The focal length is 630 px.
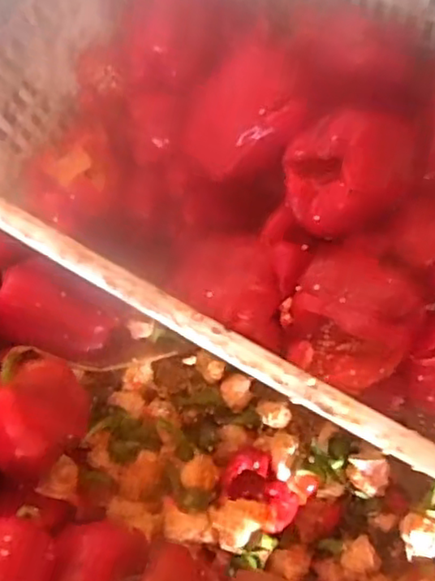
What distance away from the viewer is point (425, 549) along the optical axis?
54.6cm

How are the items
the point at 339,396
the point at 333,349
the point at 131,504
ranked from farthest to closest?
the point at 131,504
the point at 333,349
the point at 339,396

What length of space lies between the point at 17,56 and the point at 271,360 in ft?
1.242

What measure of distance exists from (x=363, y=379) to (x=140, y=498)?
0.265 m

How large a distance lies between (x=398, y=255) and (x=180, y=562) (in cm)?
31.3

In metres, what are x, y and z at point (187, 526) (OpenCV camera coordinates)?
(-0.024, 0.212, 0.579)

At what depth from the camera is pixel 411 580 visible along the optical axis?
1.865 ft

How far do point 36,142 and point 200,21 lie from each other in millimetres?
208

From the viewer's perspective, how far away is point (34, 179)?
25.51 inches

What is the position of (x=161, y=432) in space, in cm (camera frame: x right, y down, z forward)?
(-5.2, 14.3, 64.7)

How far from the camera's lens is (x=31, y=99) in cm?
60.8

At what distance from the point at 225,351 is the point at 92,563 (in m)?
0.274

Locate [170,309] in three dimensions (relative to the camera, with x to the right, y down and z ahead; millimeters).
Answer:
(-26, 11, 386)

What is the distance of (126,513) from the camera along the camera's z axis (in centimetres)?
62.8

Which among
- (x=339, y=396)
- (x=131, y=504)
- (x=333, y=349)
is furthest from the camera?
(x=131, y=504)

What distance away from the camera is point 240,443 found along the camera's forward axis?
63.3 cm

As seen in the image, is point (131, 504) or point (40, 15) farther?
point (131, 504)

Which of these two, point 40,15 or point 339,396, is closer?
point 339,396

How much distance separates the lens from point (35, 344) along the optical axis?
0.654 m

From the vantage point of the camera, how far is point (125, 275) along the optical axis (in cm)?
39.5

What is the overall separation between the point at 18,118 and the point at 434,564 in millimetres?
568

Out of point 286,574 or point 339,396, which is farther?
point 286,574

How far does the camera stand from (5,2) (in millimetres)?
528
